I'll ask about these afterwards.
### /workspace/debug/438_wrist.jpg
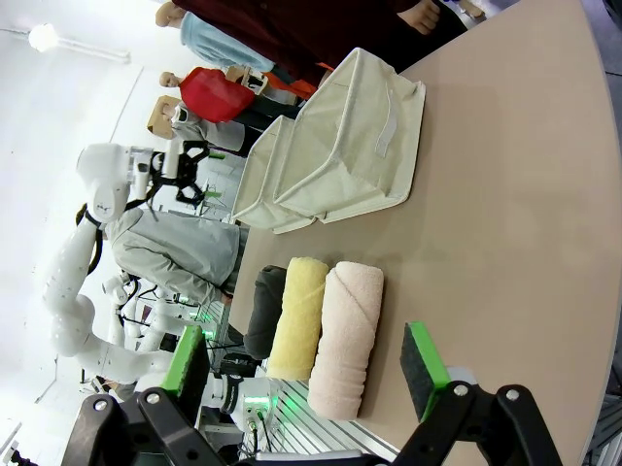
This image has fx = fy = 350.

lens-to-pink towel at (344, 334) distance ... 45 cm
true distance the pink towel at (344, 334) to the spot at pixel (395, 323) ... 7 cm
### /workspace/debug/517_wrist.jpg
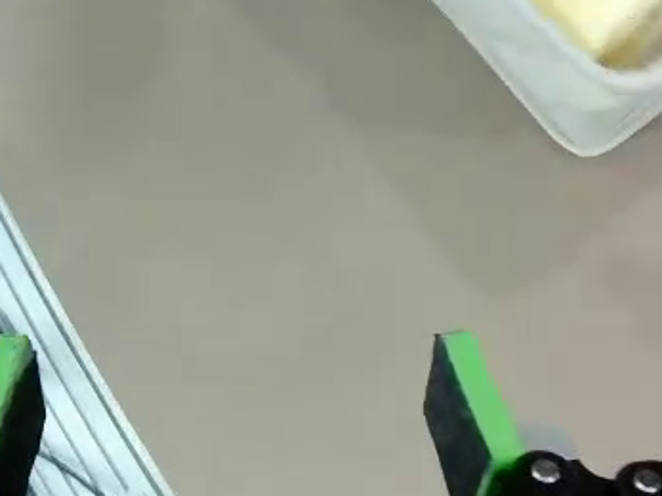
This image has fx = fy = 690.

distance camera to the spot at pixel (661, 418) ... 35 cm
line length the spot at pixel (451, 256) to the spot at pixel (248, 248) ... 12 cm
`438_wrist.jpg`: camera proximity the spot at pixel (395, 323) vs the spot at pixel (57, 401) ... the spot at pixel (395, 323)
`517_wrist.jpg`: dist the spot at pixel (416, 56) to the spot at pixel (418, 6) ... 3 cm
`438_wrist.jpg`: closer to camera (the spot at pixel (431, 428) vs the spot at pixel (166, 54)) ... the spot at pixel (431, 428)
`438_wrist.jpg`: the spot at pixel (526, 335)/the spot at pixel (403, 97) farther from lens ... the spot at pixel (403, 97)
